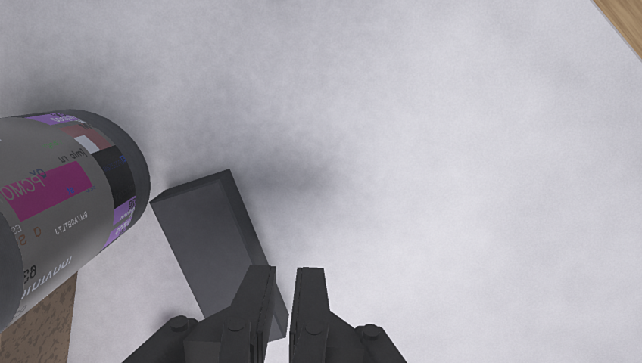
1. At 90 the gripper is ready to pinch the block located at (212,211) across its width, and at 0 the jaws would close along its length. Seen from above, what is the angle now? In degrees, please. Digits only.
69
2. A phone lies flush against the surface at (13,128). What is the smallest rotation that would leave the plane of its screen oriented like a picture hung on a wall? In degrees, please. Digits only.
0
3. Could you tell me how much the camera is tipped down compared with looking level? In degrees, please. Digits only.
74
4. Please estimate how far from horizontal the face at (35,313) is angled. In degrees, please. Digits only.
90
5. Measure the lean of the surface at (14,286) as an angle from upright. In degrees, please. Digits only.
0
